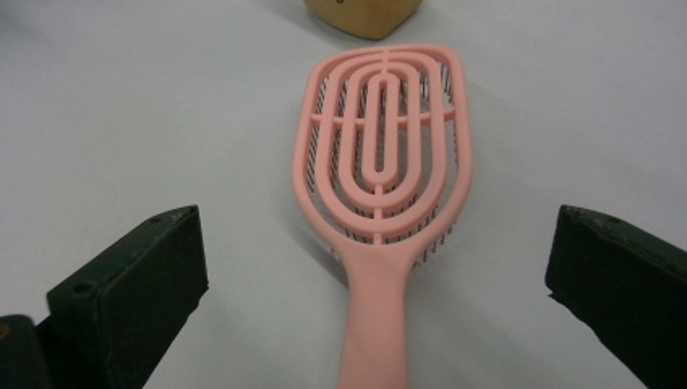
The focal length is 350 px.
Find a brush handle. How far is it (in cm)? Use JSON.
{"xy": [373, 368], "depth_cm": 11.2}
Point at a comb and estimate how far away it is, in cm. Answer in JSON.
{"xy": [383, 177], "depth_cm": 14.0}
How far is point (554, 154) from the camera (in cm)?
17.6
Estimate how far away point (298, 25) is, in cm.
24.3
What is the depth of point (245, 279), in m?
0.156
